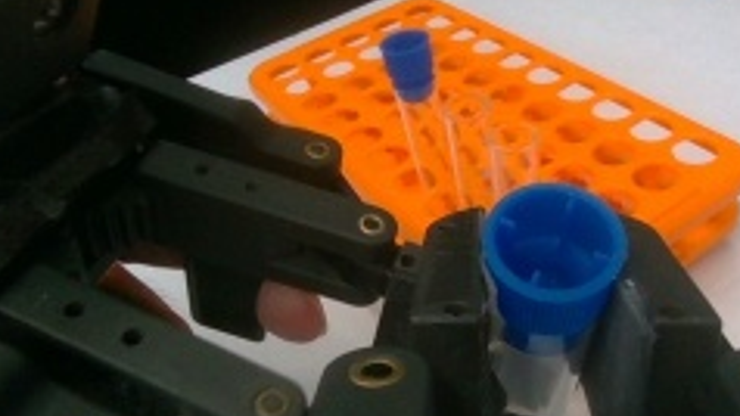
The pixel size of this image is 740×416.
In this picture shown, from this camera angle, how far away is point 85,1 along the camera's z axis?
12.9 cm

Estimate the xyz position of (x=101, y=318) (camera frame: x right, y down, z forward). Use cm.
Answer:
(-4.0, 1.7, 10.7)

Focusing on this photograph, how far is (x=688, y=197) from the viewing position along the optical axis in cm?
23.4

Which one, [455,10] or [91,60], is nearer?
[91,60]

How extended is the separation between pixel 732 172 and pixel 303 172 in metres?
0.176

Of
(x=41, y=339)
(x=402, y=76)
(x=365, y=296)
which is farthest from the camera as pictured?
(x=402, y=76)

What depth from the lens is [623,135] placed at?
26.8cm

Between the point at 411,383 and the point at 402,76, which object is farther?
the point at 402,76

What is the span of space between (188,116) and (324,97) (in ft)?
0.692

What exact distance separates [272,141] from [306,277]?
3.0cm

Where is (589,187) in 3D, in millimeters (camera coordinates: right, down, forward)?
(85, -8, 252)

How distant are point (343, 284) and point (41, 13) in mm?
69

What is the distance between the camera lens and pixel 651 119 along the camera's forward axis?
0.901 feet

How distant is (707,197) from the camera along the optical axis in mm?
234

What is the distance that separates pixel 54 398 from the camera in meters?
0.099

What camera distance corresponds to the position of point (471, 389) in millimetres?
71

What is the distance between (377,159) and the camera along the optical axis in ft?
0.991
